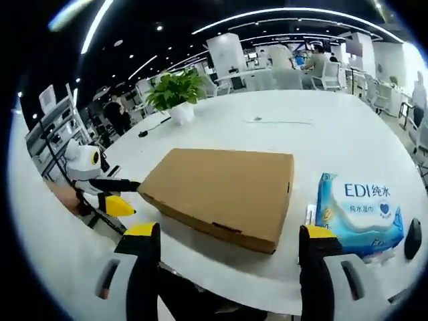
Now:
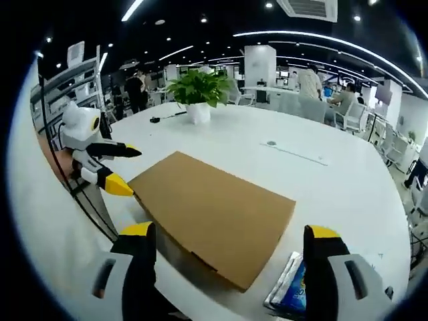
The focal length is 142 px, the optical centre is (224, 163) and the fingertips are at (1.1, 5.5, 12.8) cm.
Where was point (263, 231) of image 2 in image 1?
[271, 186]
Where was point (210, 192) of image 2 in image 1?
[214, 170]
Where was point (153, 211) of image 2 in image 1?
[168, 202]
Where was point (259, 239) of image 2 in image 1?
[269, 193]
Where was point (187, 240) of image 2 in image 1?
[206, 214]
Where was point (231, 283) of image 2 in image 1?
[258, 243]
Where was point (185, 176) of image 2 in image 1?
[187, 165]
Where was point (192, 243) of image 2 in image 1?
[211, 215]
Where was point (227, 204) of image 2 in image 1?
[231, 174]
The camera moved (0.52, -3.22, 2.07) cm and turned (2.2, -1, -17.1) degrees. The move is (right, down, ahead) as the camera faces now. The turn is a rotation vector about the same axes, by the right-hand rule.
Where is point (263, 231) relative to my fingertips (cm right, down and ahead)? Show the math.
In image 1: (271, 186)
Lens distortion: too large to triangulate
Depth ≈ 16.8 cm
Right of the camera ≈ 5.3 cm
Down from the camera ≈ 9.0 cm
Offset = (right, down, depth) − fingertips = (5.3, 9.0, 16.8) − (1.1, 5.5, 12.8) = (4.2, 3.5, 4.0) cm
Is that point where the fingertips would close? no
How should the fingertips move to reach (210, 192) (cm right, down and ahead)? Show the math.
In image 1: (214, 170)
Lens distortion: small
Corrected for the turn = (214, 170) rotated by (-2.2, 1, 17.1) degrees = (214, 172)
Parallax in y = 172 − 192 = -20 px
Pixels from centre = 172 − 163 = 9 px
Depth = (focal length × move down − pixels from centre × move ahead) ÷ parallax = (142 × (-3.22) − 9 × 2.07) ÷ (-20) = (-457.24 − 18.63) ÷ (-20) = -475.87 ÷ (-20) = 23.8 cm
Right of the camera ≈ -2.2 cm
Down from the camera ≈ 5.0 cm
Offset = (right, down, depth) − fingertips = (-2.2, 5.0, 23.8) − (1.1, 5.5, 12.8) = (-3.3, -0.5, 11.0) cm
Is that point where the fingertips would close? no
